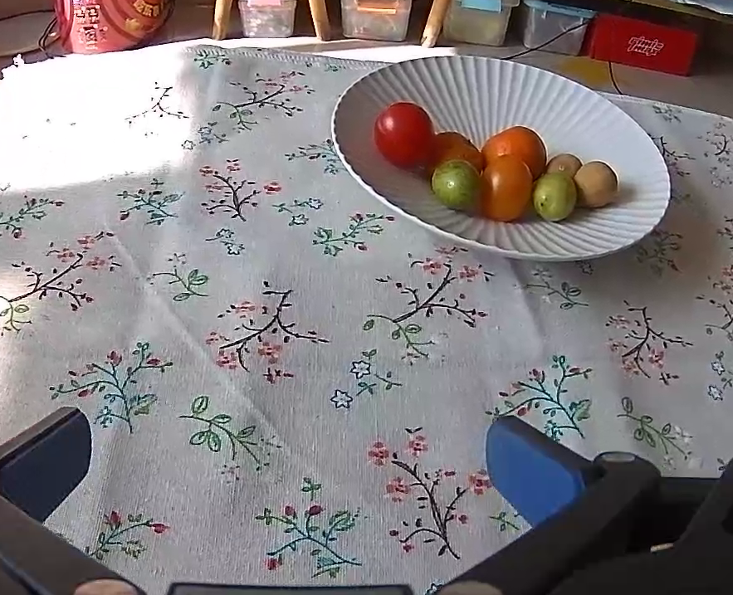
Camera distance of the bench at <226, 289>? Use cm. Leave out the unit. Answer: 30.6
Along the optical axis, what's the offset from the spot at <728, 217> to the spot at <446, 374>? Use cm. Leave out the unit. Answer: -11.5
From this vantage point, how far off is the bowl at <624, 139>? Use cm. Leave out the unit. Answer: 37.8
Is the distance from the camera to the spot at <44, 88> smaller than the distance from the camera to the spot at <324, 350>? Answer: No.
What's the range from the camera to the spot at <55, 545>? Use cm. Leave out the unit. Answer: 6.7
